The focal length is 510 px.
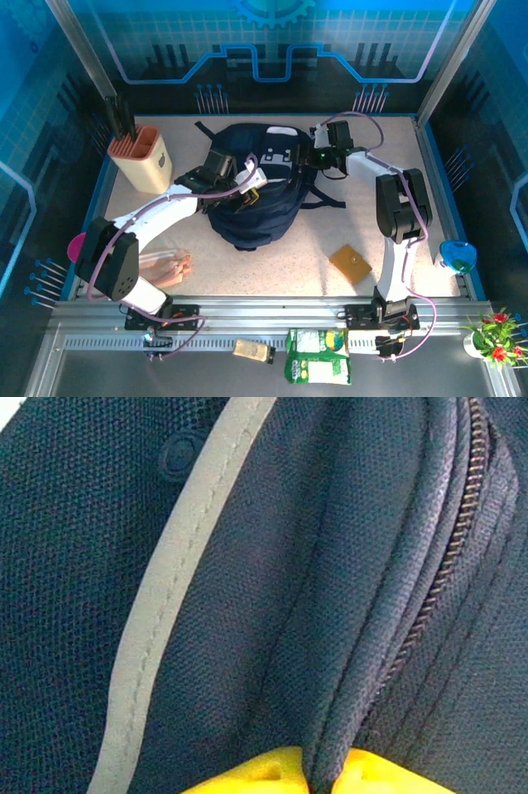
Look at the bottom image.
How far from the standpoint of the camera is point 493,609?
96 millimetres

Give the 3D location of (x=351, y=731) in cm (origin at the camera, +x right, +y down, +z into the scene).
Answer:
(1.4, 2.2, 8.0)

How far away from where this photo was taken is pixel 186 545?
0.365 ft

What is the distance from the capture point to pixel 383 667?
82 mm

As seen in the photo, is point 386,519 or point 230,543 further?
point 230,543

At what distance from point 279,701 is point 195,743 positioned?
0.020 metres

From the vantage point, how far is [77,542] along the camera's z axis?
4.94 inches

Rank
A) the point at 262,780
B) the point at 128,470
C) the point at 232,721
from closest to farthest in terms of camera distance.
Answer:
1. the point at 262,780
2. the point at 232,721
3. the point at 128,470

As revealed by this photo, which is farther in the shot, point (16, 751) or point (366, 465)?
point (16, 751)

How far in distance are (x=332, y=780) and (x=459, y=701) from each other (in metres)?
0.033

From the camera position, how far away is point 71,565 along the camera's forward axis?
4.91 inches

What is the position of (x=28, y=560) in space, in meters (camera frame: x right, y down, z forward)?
(-0.057, -0.008, 0.129)

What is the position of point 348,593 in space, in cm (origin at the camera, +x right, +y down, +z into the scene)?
(1.4, 0.0, 8.5)

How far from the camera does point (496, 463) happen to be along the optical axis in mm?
94

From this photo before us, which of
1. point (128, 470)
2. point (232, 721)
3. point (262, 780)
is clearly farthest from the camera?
point (128, 470)

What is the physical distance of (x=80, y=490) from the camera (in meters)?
0.129

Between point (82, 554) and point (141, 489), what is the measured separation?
0.021 meters

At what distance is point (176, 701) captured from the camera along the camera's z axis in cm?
10.8

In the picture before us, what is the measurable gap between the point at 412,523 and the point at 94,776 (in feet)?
0.286

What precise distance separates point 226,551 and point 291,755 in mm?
45

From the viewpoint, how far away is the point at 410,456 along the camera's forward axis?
0.290ft

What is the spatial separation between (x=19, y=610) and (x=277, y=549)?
6.7cm
